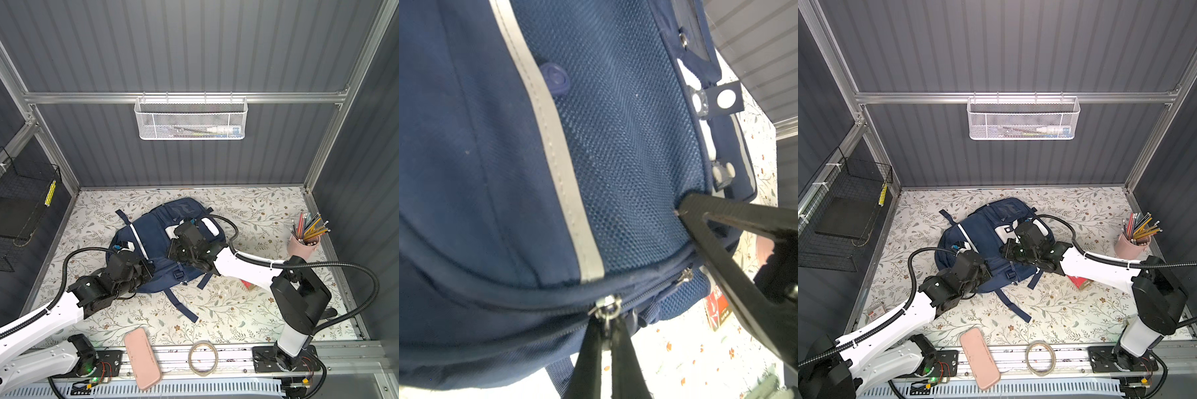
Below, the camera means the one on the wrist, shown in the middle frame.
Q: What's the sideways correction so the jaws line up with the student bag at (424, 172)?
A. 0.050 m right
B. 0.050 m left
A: B.
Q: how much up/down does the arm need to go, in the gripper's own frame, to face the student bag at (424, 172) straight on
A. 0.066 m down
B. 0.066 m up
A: B.
